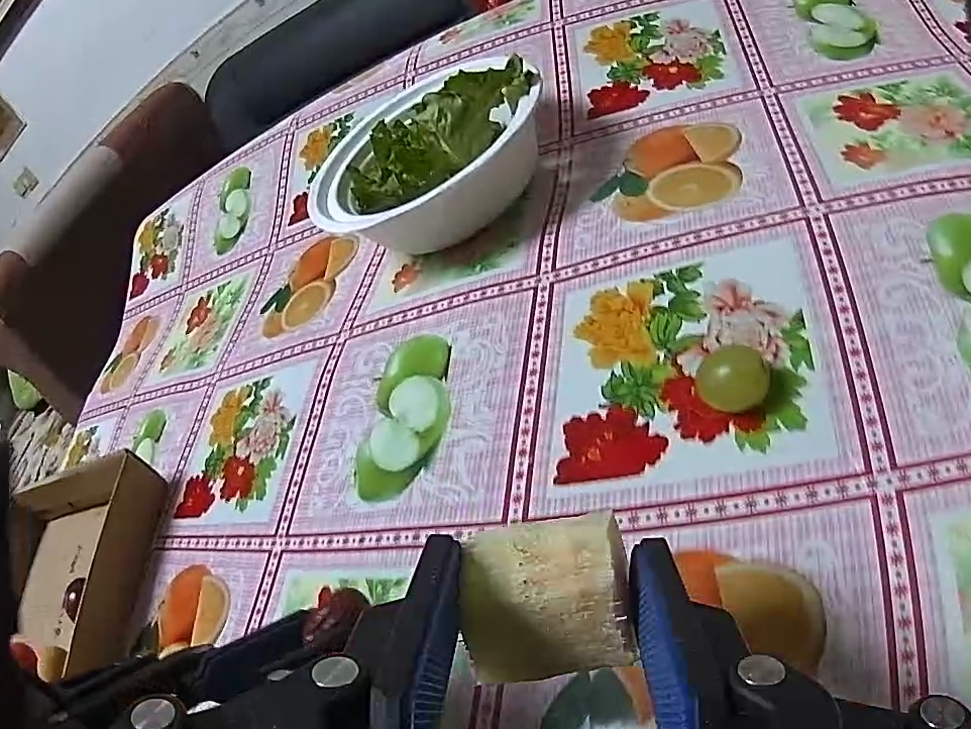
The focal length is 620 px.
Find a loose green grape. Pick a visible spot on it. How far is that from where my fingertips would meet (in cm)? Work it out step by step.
Where the fingertips would meet: at (547, 564), depth ≈ 12.9 cm
Loose green grape: at (731, 379), depth ≈ 19.0 cm
Forward = object depth − fingertip depth = 19.0 − 12.9 = 6.1 cm
Right of the fingertips ≈ 5.8 cm
Down from the fingertips ≈ -4.1 cm
Total distance = √(forward² + right² + down²) = √(6.1² + 5.8² + (-4.1)²) = 9.4 cm
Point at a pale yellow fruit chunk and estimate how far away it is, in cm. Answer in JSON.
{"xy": [542, 597], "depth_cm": 11.0}
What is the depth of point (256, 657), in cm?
17.4
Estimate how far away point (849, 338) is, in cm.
19.3
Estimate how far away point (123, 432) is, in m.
0.403
